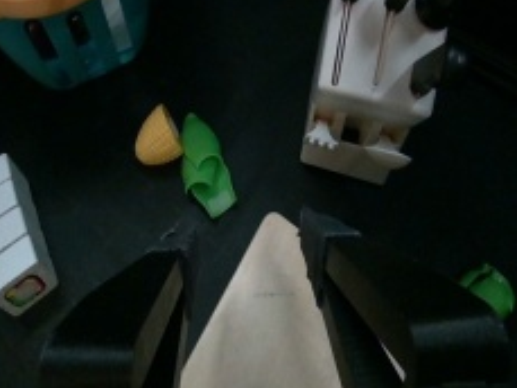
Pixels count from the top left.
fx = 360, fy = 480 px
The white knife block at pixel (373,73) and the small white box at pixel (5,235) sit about 10.7 in from each other.
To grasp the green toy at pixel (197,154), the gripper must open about 1.4 in.
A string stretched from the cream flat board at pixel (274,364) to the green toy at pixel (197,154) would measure 6.7 in.
